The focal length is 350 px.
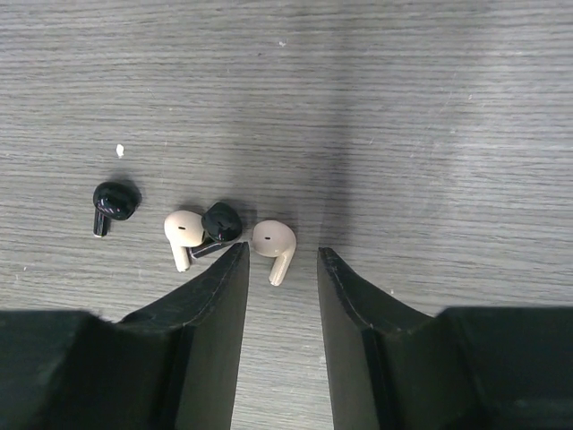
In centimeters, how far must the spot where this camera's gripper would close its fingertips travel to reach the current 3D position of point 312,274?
1.8

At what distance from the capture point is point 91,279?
177mm

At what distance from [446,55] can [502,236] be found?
73 millimetres

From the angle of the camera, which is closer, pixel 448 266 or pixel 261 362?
pixel 448 266

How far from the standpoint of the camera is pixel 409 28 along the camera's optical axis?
11.8 centimetres

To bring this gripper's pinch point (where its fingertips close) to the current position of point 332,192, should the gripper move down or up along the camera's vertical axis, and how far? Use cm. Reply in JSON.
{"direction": "up", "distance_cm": 2.7}

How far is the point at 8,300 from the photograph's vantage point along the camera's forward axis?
19.1 cm

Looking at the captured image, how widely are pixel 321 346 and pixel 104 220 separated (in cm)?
11.8

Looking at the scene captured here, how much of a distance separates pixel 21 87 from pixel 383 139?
15.1 cm

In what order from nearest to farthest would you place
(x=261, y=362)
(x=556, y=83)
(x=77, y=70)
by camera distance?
(x=556, y=83) → (x=77, y=70) → (x=261, y=362)

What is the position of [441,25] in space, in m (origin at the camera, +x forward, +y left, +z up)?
(0.116, -0.052, 0.063)

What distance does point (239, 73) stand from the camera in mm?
131

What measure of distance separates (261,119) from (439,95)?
0.07 m

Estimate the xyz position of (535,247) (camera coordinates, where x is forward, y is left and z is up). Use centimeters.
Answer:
(13.8, -9.8, -1.3)

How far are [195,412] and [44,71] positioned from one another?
14.6 centimetres

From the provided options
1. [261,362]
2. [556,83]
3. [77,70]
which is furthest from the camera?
[261,362]

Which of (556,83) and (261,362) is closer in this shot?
(556,83)

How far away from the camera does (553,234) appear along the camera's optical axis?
0.442 feet

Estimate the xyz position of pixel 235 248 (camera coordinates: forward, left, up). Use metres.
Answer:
(0.144, 0.022, -0.014)

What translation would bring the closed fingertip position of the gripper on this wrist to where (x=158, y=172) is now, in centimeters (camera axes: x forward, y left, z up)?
(0.1, 5.3, 3.6)

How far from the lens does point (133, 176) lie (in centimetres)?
15.3

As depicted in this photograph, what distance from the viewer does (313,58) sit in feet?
0.41

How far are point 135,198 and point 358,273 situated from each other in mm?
103

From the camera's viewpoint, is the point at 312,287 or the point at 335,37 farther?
the point at 312,287

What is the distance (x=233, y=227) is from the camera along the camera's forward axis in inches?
5.69

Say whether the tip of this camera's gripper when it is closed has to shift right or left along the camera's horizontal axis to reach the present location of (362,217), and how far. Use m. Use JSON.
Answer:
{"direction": "right", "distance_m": 0.033}

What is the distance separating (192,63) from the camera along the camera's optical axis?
0.13 meters
